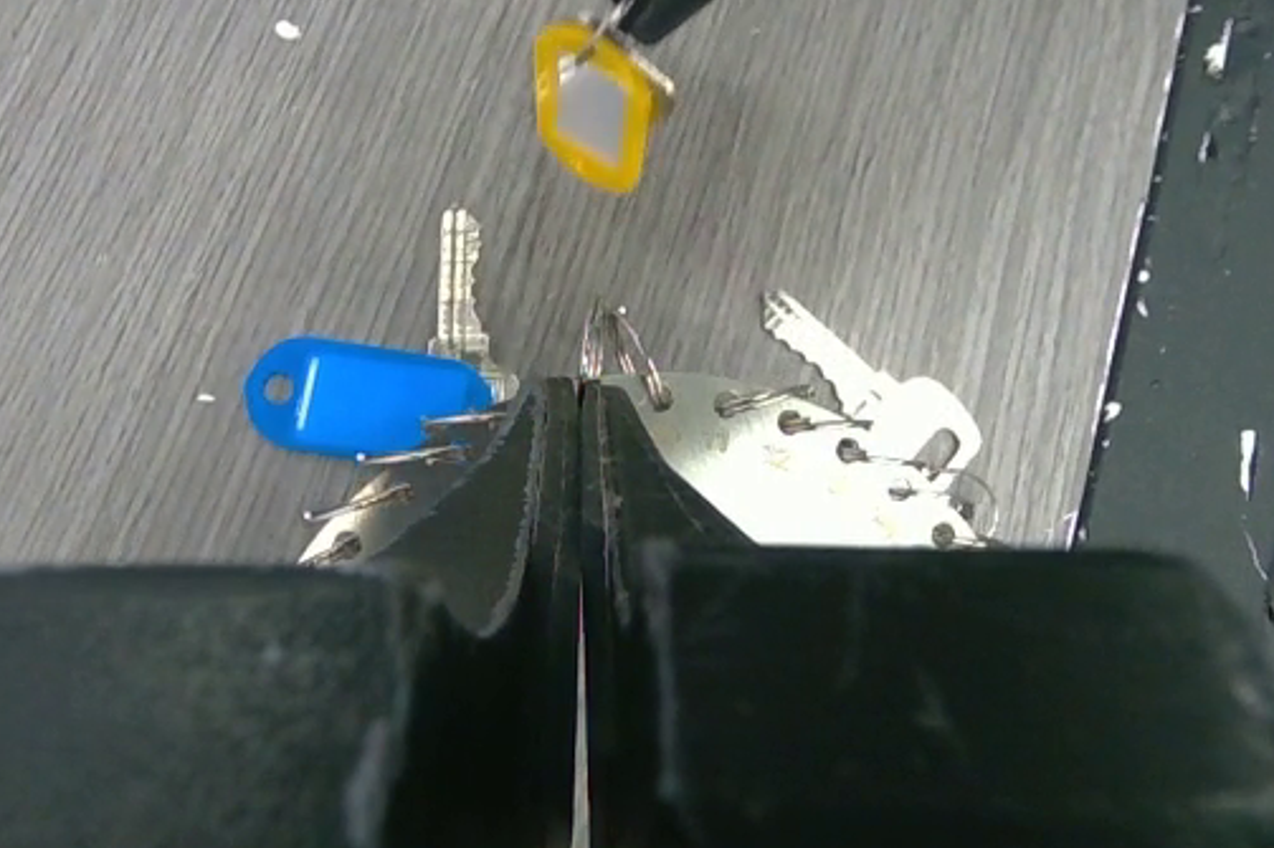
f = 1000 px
[request] How wide does the blue-tagged key at column 320, row 393 measure? In cm, please. Digits only.
[reply] 2.1
[request] real length of the blue-tagged key at column 320, row 393? In cm, please. Digits only.
[reply] 4.1
[request] Estimate how far from the lens the yellow-tagged key at column 601, row 94 is. In cm, please. Digits only.
[reply] 16.2
